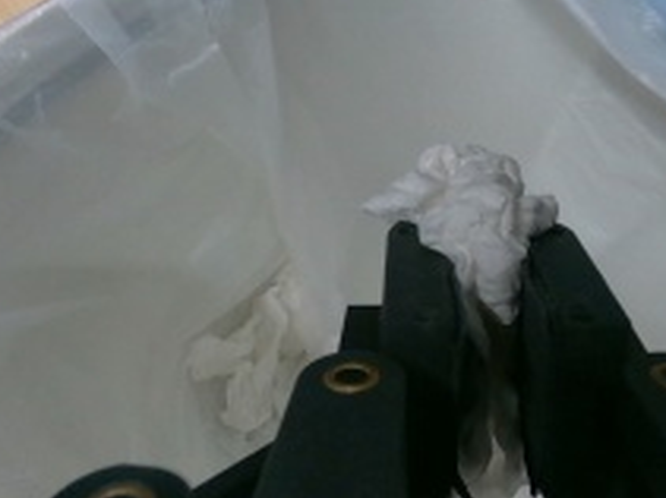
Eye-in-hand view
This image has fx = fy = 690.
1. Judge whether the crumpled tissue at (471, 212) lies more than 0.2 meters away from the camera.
no
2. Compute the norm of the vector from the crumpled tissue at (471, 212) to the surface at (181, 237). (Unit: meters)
about 0.174 meters
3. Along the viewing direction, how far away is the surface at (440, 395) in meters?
about 0.078 meters
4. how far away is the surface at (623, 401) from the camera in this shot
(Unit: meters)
about 0.070 meters
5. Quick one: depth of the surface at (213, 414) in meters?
about 0.317 meters
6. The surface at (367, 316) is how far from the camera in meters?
about 0.093 meters
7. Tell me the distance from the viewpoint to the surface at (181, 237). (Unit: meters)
about 0.258 meters
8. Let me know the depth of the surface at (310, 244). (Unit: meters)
about 0.282 meters
